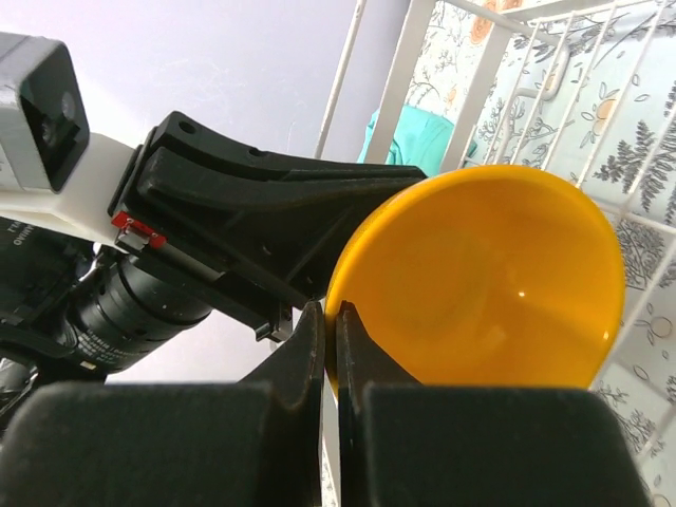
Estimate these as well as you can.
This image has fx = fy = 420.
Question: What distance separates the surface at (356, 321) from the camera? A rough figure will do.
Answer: About 121 millimetres.

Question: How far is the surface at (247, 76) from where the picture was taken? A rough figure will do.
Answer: About 600 millimetres.

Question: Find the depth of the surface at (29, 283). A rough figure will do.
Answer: About 189 millimetres.

